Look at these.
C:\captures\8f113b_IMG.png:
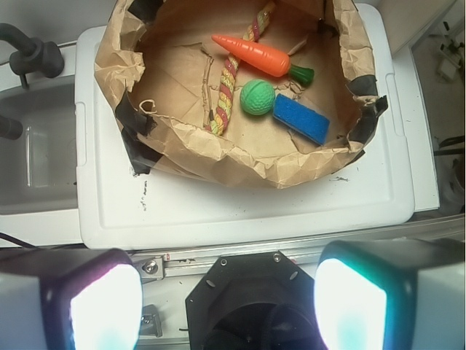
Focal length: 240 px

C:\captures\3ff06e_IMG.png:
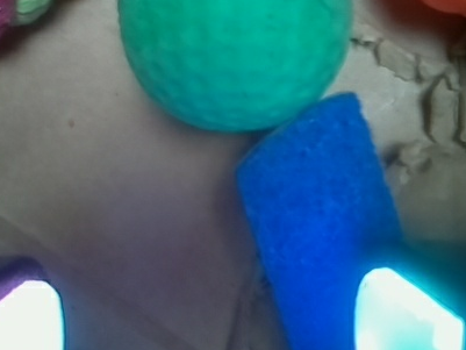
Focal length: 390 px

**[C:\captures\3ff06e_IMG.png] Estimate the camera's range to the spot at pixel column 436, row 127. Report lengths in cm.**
Roughly 9.0 cm from the viewpoint.

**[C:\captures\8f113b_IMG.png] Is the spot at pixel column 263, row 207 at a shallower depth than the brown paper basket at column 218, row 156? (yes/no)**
no

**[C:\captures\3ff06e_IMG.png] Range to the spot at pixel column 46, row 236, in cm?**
Around 9.0 cm.

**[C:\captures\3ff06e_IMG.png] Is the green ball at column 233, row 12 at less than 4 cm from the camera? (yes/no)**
no

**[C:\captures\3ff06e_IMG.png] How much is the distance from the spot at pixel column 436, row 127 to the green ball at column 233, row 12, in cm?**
They're about 5.9 cm apart.

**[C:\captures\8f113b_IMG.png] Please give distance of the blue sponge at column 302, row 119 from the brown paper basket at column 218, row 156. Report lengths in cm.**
Straight line: 13.9 cm.

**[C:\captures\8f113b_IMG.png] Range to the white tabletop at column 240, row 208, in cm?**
It's roughly 31.9 cm from the lens.

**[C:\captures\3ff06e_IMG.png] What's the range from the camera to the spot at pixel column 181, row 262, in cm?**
It's 9.4 cm away.

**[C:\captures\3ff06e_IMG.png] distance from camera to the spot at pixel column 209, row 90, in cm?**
Estimated at 6.1 cm.

